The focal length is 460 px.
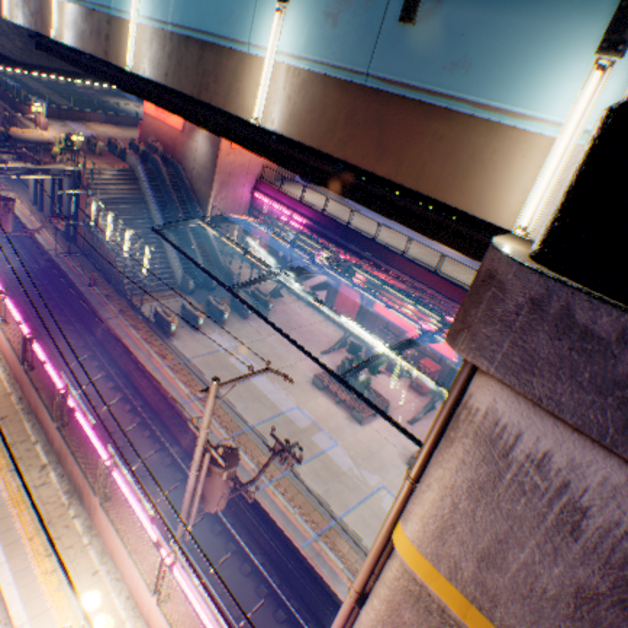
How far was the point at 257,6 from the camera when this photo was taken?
7.67 metres

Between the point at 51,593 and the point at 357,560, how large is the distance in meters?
12.7

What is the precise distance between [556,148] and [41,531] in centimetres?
1210

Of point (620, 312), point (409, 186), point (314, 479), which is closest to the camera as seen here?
point (620, 312)

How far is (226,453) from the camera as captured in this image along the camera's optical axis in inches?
484

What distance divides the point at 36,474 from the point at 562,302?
39.8ft

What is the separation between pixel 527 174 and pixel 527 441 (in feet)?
9.88

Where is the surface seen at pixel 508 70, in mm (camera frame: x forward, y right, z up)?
(5344, 2241, 2843)

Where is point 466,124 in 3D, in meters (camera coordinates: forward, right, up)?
(5.81, 1.90, 2.41)

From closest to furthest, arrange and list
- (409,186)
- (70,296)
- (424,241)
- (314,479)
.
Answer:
(409,186) → (314,479) → (70,296) → (424,241)

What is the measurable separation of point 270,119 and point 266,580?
17.2m

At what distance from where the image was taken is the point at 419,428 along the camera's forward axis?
2755cm

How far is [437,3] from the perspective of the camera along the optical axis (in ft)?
18.7

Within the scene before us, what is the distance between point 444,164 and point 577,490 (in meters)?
4.02

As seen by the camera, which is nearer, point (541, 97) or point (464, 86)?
point (541, 97)

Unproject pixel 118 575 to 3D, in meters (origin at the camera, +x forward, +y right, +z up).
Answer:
(10.05, -4.19, -5.50)

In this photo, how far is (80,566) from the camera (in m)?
9.98

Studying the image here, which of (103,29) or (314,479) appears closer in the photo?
(103,29)

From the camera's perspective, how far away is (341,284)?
34269 millimetres

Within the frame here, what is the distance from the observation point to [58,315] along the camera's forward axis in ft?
94.4

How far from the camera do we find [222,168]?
35545mm

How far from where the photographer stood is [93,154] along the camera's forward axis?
35546mm

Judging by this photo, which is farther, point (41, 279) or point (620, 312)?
point (41, 279)
